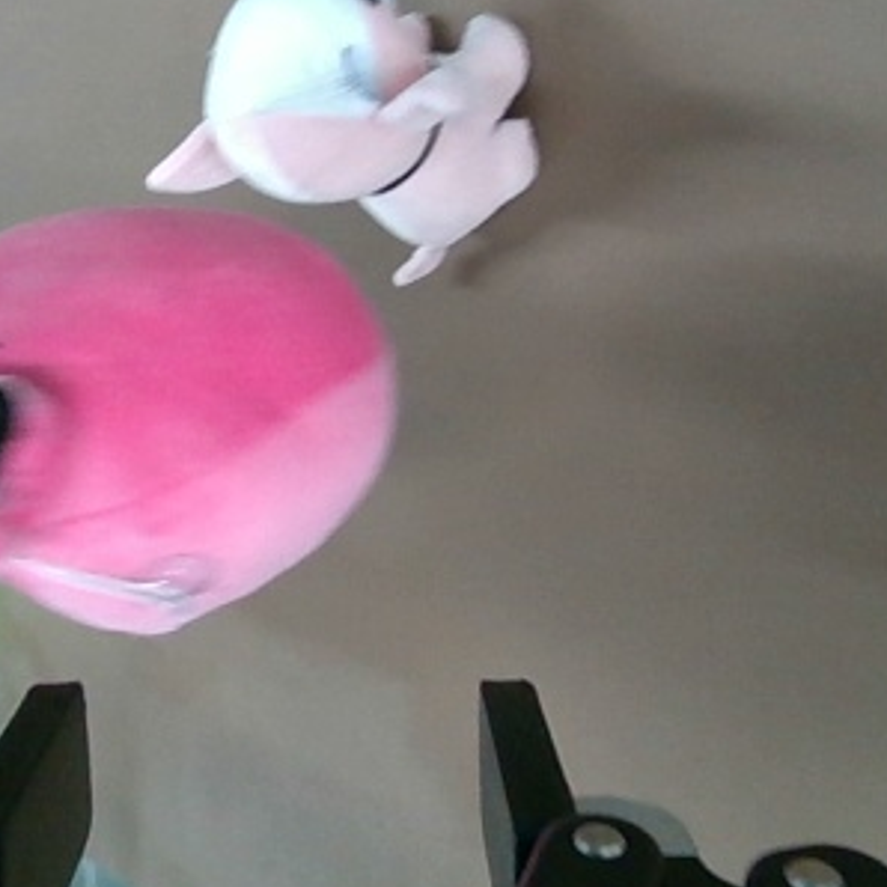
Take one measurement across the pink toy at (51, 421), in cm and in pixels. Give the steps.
True span ≈ 11.4 cm
Endpoints: (28, 594), (80, 213)
Span in the image = √((80 - 28)² + (594 - 213)²) = 385 px
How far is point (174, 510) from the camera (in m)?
0.314
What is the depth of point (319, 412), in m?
0.334
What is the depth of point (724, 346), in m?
0.583
